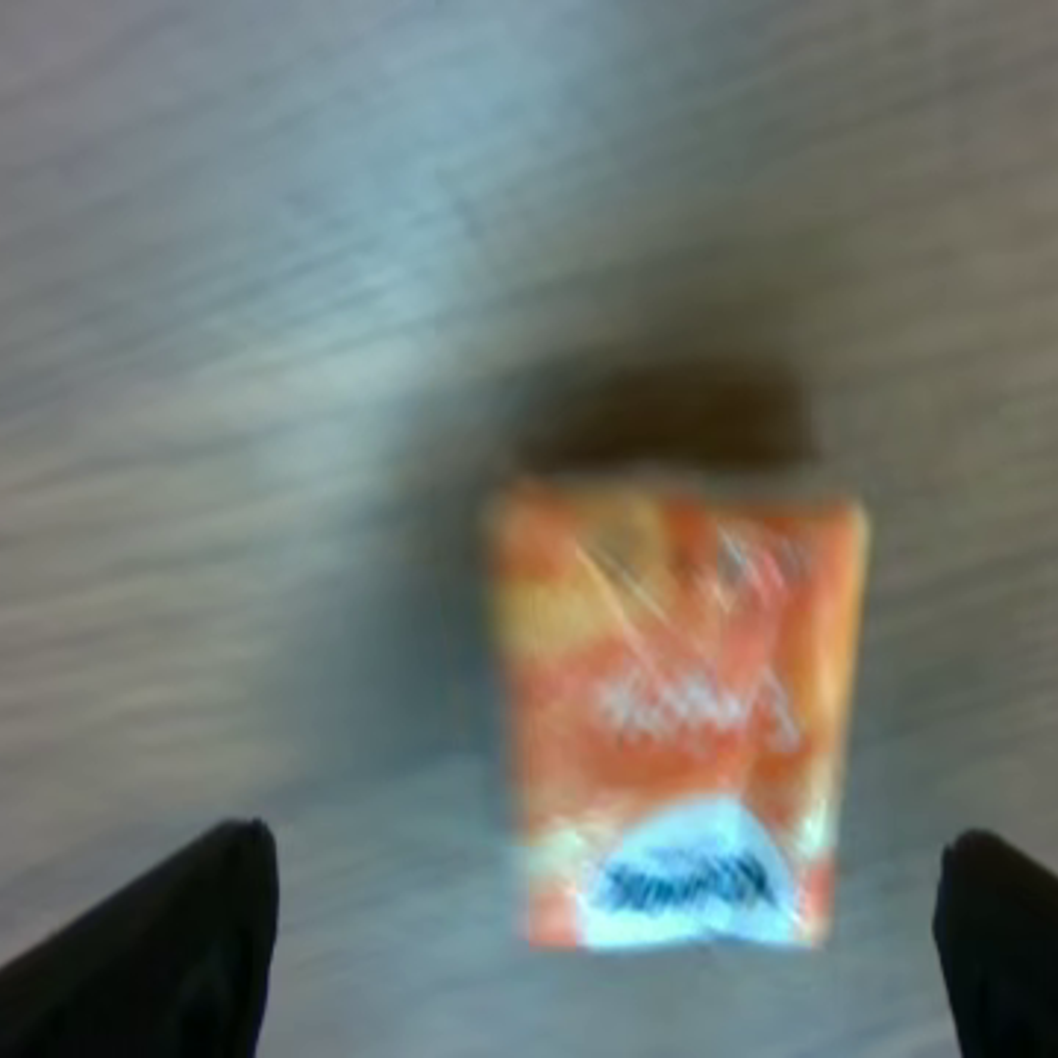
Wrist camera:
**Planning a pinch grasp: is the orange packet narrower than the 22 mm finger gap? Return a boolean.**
false

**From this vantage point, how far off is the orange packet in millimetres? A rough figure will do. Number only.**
132

